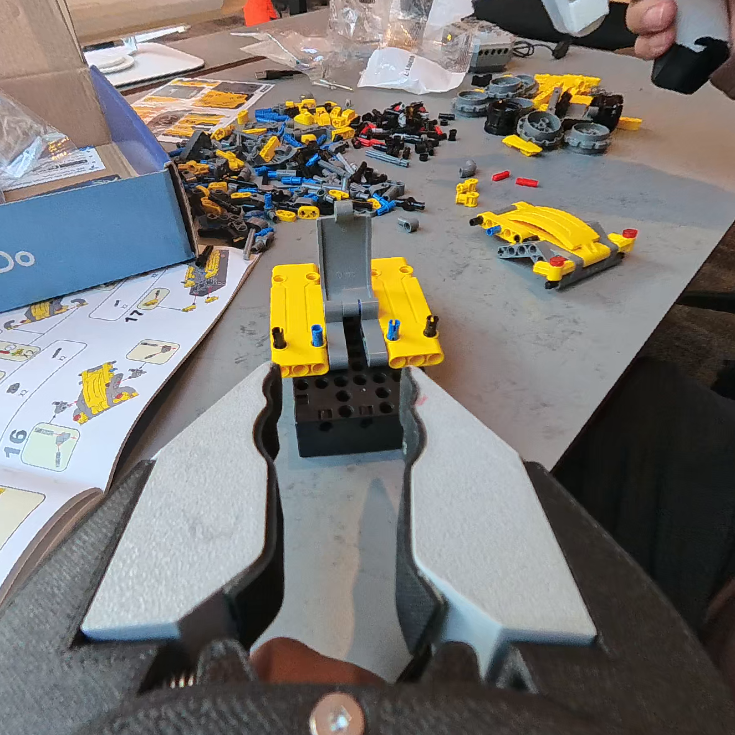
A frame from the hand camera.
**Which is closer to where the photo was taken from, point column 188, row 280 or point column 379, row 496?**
point column 379, row 496

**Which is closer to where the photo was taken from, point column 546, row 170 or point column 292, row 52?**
point column 546, row 170

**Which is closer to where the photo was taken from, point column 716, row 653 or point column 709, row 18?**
point column 716, row 653

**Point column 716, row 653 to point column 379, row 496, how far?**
about 18.0 centimetres

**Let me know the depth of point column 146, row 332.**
about 23.3 centimetres

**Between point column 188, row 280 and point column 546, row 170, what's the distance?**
about 30.5 centimetres

